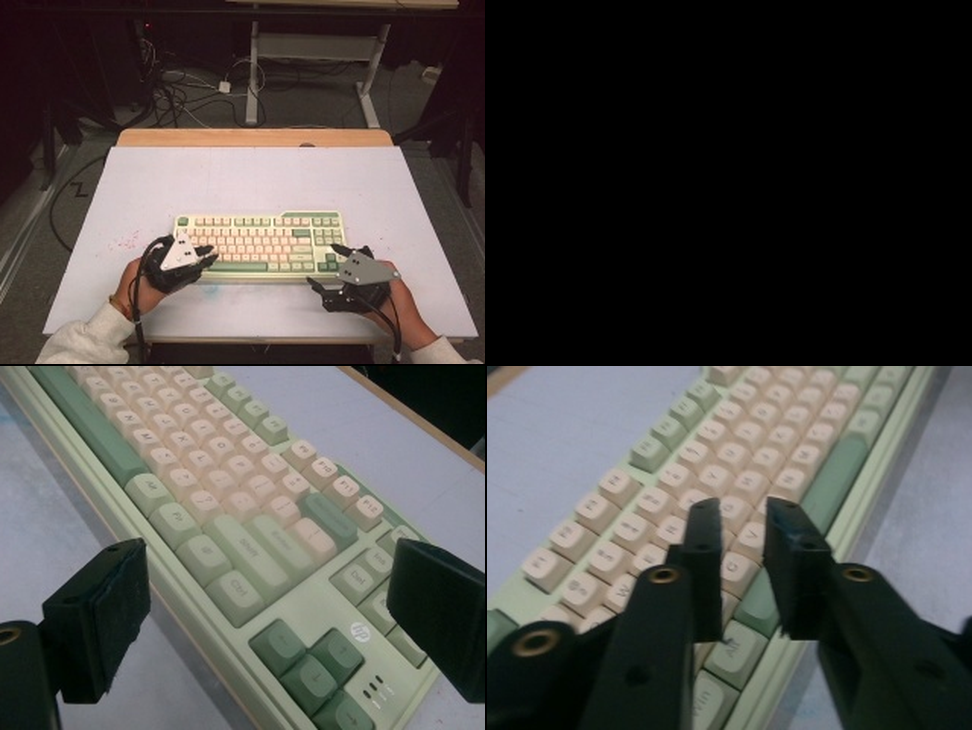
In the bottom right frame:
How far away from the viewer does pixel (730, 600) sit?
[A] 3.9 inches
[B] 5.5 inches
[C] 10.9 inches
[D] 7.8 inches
B
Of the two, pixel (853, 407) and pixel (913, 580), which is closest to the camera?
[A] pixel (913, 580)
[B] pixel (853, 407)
A
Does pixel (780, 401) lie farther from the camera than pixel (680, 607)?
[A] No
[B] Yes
B
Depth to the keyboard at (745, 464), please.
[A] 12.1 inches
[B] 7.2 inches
B
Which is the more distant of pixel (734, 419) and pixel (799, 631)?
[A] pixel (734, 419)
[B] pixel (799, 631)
A
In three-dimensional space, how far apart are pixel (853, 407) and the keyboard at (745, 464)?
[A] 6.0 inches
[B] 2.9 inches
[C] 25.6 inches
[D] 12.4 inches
B
